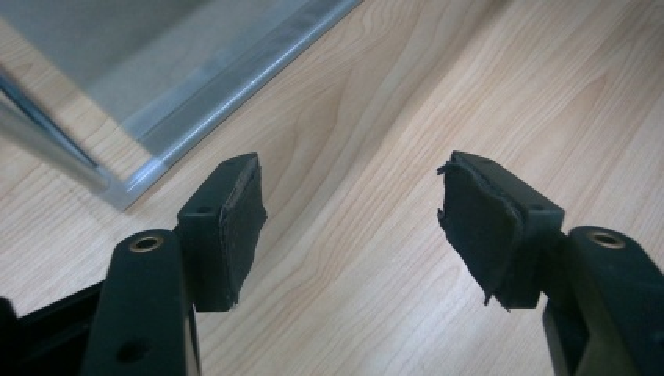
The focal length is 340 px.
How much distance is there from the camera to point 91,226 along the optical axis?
187 mm

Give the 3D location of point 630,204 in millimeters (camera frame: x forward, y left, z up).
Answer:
(217, -192, -10)

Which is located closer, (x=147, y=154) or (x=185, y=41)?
(x=147, y=154)

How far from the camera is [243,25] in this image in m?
0.243

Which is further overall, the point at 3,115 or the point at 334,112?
the point at 334,112

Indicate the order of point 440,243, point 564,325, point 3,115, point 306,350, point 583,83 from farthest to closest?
point 583,83, point 440,243, point 306,350, point 3,115, point 564,325

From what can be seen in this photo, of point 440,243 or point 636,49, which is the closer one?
point 440,243

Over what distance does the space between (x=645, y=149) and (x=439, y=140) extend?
0.479ft

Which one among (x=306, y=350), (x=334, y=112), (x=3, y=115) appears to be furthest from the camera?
(x=334, y=112)

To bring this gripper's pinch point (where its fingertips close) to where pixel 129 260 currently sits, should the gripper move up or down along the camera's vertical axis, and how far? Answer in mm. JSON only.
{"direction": "down", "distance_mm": 19}

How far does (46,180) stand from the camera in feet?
0.636

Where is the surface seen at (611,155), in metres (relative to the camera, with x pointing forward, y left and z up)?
(0.228, -0.189, 0.022)

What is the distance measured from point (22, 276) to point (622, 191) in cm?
35.5

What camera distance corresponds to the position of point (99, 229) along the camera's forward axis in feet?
0.613

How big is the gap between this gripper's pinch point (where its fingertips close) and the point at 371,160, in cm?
10.9

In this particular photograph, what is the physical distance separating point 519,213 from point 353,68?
0.187 meters

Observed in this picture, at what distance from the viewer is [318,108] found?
0.734 ft

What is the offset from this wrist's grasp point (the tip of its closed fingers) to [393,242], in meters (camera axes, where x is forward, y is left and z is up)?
(0.089, -0.031, -0.036)

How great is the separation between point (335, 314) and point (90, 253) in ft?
0.448

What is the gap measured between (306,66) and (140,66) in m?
0.110

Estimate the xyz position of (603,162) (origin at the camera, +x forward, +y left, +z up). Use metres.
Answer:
(0.226, -0.182, 0.018)

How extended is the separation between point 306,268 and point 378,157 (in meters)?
0.082

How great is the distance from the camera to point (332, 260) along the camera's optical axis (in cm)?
19.0

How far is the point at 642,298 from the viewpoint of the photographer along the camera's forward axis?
5.5 centimetres

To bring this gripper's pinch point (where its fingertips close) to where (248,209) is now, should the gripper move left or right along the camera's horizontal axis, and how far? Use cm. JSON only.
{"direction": "left", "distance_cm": 2.8}

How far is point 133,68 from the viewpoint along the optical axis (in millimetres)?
224

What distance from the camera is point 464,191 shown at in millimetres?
96
